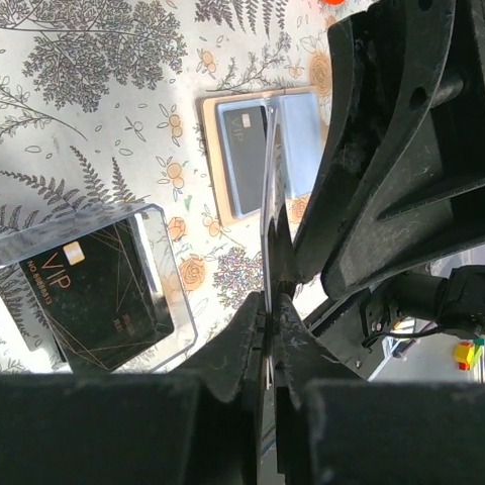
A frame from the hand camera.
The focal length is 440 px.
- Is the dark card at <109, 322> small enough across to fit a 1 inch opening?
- no
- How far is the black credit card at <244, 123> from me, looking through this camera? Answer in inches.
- That's 14 inches.
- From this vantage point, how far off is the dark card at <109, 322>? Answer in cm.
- Around 25 centimeters.
